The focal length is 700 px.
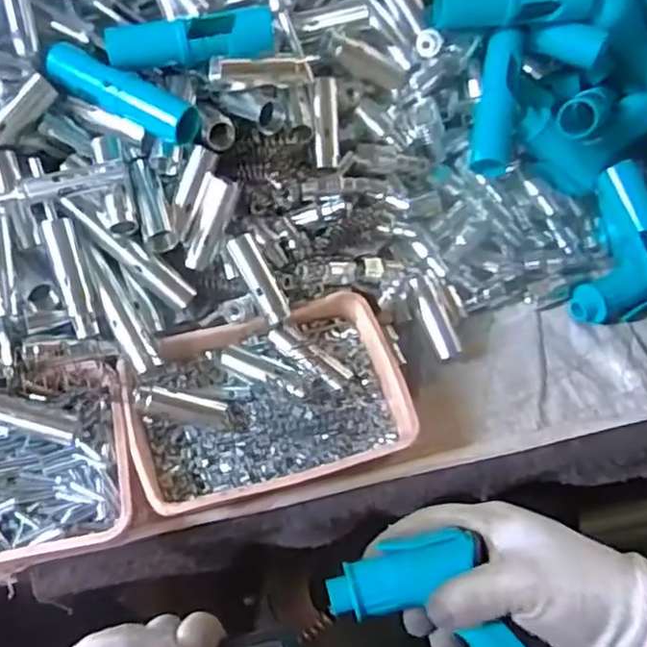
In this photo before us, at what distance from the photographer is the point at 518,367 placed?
1.936 feet

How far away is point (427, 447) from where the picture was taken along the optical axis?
54.1cm

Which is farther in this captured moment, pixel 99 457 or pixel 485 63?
pixel 485 63

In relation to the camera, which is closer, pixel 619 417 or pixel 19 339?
pixel 19 339

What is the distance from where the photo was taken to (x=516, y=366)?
0.591m

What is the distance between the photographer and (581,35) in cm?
63.0

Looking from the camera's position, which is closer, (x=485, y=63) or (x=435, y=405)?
(x=435, y=405)

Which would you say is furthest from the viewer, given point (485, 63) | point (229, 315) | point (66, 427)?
point (485, 63)

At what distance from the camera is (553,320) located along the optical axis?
62.3 centimetres

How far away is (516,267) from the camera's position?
630 millimetres

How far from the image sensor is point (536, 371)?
59.0 centimetres

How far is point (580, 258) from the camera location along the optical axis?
64.5 cm

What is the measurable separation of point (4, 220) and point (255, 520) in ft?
0.927

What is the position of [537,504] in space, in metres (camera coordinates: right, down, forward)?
(0.204, 0.174, 0.675)

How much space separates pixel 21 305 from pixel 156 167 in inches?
5.62

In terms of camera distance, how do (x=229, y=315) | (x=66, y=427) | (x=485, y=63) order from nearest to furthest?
(x=66, y=427)
(x=229, y=315)
(x=485, y=63)

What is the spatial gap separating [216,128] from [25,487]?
29.7cm

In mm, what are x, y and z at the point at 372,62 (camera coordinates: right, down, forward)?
(37, -206, 593)

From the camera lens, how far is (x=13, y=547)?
17.39 inches

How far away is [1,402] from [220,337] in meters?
0.164

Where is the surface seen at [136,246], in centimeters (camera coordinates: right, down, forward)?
(-14.1, -5.7, 52.3)

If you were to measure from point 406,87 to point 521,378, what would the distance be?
0.256 m
